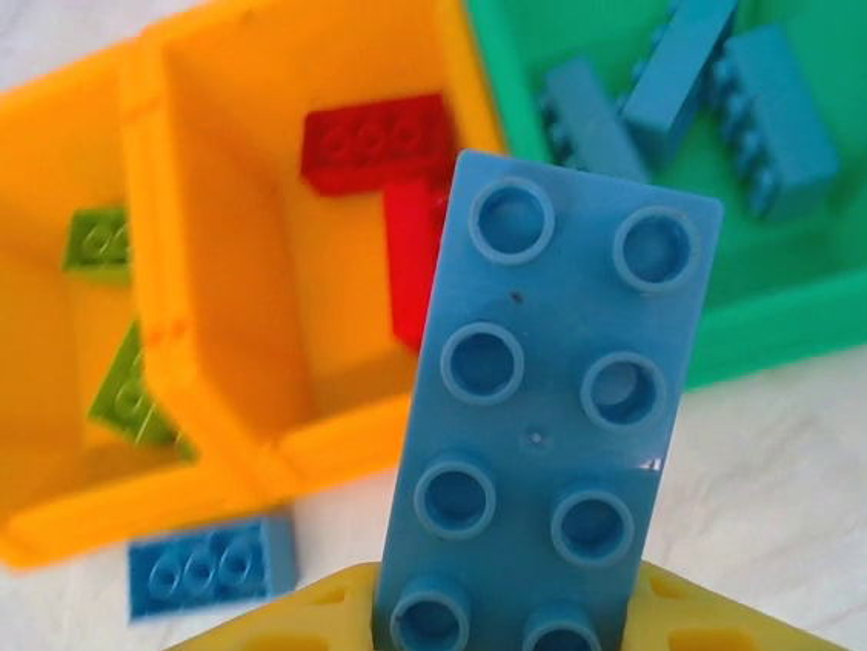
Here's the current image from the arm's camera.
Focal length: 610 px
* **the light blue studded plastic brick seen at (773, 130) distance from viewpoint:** 0.211 meters
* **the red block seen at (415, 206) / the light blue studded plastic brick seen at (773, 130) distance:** 0.133 meters
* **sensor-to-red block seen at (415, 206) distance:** 0.236 meters
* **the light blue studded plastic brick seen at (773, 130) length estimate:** 0.070 meters
